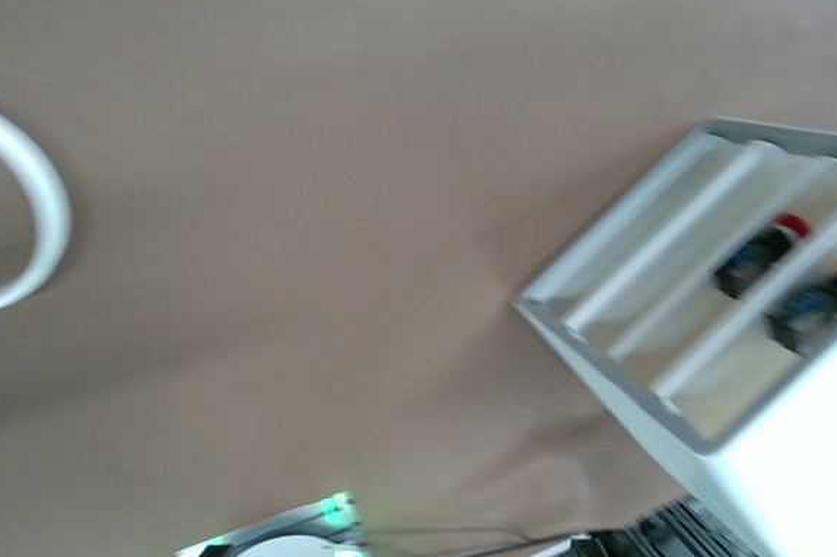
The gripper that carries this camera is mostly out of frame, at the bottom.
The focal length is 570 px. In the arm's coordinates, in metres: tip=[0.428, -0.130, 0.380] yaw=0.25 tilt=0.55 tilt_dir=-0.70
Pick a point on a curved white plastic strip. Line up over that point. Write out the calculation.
Curved white plastic strip: pixel (37, 175)
Where the gripper would land: (274, 202)
Offset right in the picture ≈ -0.161 m
Offset up in the picture ≈ 0.043 m
Picture right, in the arm's axes = (cos(yaw), sin(yaw)) = (cos(0.25), sin(0.25)) = (0.969, 0.247)
Picture up, in the arm's axes = (-sin(yaw), cos(yaw)) = (-0.247, 0.969)
Move = offset right × picture right + offset up × picture up = -0.161 × (0.969, 0.247) + 0.043 × (-0.247, 0.969) = (-0.167, 0.002) m
Goal = tip + move = (0.428, -0.130) + (-0.167, 0.002) = (0.261, -0.128) m
Length of the move = √((-0.167)² + 0.002²) = 0.167 m
Lined up before the move (within 0.02 m)? 0.167 ≥ 0.02, so no
